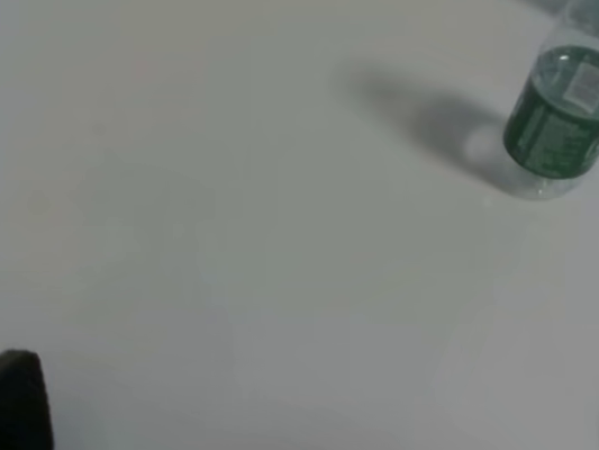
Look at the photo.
please estimate depth for the spot at (0, 135)
=> 39.6 cm or so.
Which is nearer to the camera, would you say: the spot at (286, 398) or the spot at (548, 145)?
=> Looks like the spot at (286, 398).
Tell me if the spot at (141, 279) is beyond 47 cm from the camera. Reply YES or NO.
=> NO
Find the depth of the spot at (161, 5).
=> 49.3 cm.
Need depth of the spot at (334, 231) from the camera.
=> 37.6 cm.
camera to the spot at (244, 137) distance pls
=> Roughly 41.6 cm from the viewpoint.
Distance, the spot at (334, 231) to the spot at (0, 135)?
=> 20.1 cm
How distant is the spot at (548, 145) from the spot at (161, 5)?
=> That's roughly 28.7 cm.
